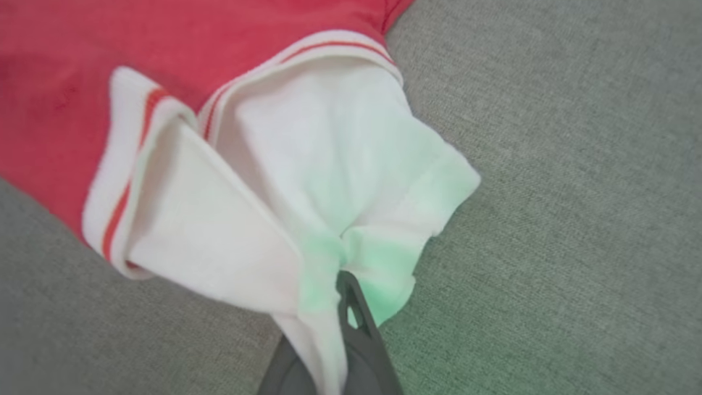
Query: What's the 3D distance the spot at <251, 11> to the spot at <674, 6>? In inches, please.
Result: 7.6 inches
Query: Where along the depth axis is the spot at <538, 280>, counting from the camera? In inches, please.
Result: 5.3 inches
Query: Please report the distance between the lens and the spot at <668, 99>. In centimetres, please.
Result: 15.6 centimetres
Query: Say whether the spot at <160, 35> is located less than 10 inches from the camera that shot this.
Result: Yes
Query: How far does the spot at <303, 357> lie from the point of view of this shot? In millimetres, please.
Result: 68 millimetres
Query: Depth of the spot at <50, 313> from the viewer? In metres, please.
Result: 0.136 metres
